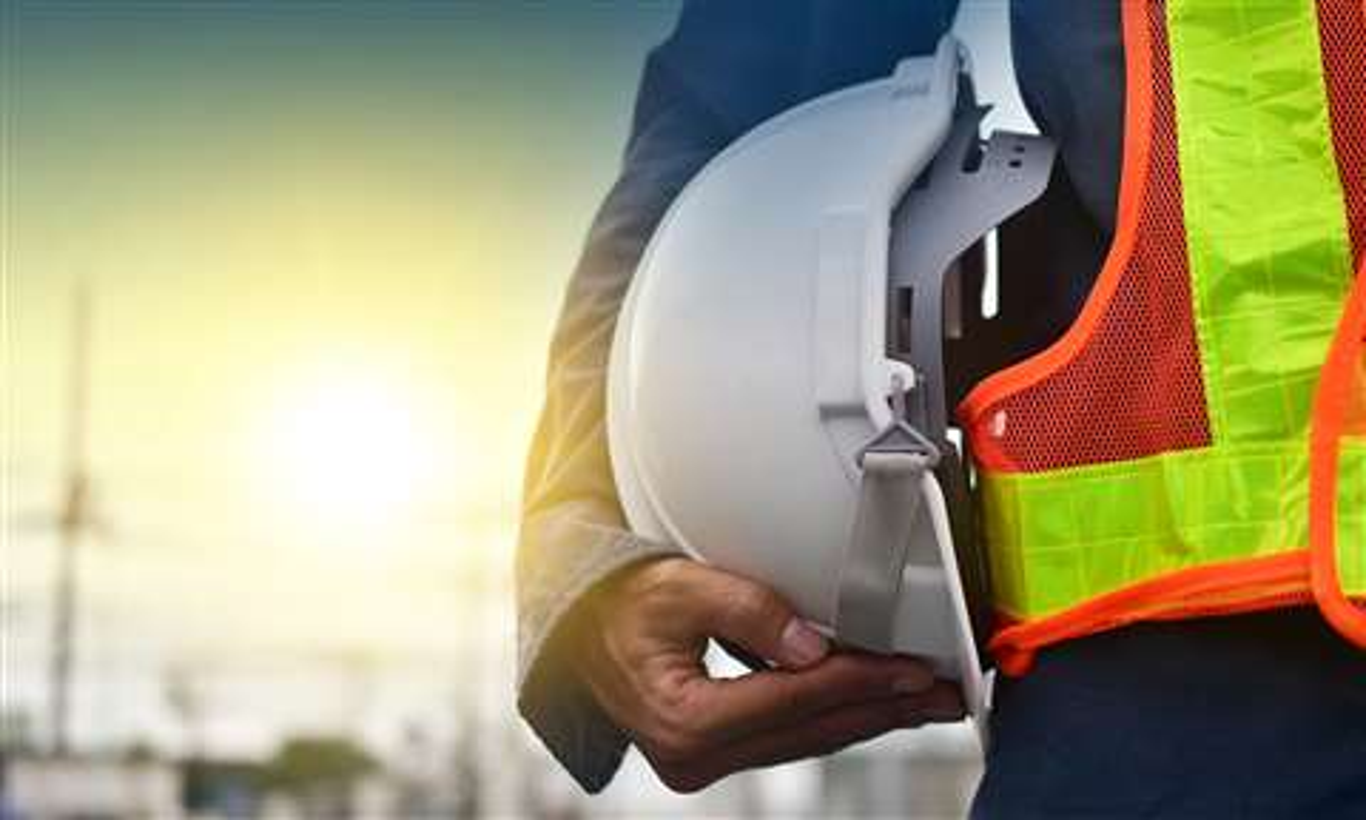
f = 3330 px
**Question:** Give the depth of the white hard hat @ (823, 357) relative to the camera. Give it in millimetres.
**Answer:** 1518

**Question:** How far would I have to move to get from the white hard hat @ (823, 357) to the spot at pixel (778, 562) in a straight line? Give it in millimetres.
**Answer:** 110

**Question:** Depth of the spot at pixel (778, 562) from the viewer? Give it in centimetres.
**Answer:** 157

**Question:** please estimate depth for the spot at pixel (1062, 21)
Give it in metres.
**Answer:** 1.53

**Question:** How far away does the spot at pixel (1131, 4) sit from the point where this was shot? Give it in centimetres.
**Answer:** 149

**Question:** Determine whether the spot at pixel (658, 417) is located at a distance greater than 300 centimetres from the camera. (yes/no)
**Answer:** No.

